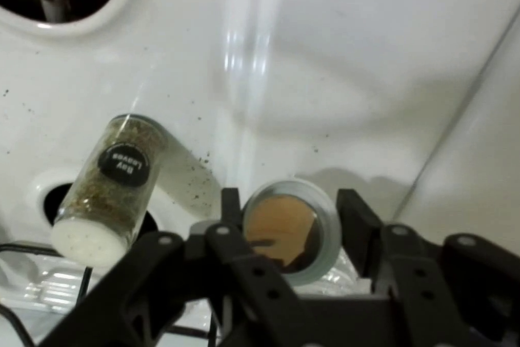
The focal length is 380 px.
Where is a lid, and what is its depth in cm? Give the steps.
Location: (295, 233)
Endpoints: (257, 191), (334, 263)
Span in pixels = √((334 - 257)² + (263 - 191)²) = 105 px
Physical span ≈ 4.6 cm
Distance from the camera = focal length · physical span / span in pixels = 380 · 4.6 / 105 = 16.6 cm
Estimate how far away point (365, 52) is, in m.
0.181
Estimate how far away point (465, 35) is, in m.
0.173
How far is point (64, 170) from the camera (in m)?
0.291
